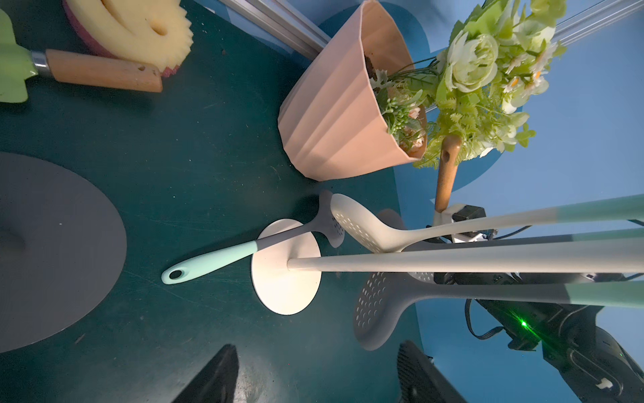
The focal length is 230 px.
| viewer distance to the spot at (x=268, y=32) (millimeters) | 330 |
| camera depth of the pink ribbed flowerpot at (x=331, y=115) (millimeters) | 280 |
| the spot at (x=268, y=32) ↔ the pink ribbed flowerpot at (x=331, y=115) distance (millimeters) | 171 |
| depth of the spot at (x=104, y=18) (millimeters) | 197 |
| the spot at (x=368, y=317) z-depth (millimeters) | 250 |
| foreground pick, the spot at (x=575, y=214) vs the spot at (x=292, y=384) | spot at (x=575, y=214) |
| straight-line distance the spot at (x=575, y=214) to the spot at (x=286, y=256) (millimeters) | 304 |
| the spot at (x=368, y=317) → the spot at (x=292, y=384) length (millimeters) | 177 |
